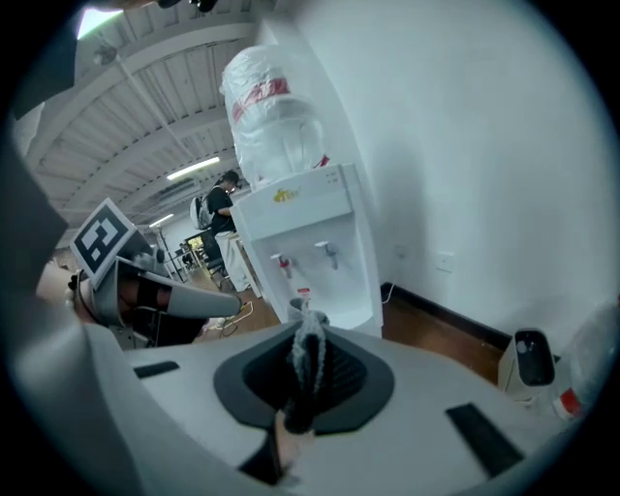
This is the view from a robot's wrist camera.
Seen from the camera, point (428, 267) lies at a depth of 628 mm.
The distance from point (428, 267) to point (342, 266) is 608 mm.
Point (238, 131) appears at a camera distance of 302 mm.
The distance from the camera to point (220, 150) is 2994 mm.
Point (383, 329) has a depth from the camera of 733 mm.
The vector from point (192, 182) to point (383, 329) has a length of 5278 mm.
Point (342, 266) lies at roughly 343 mm from the camera.
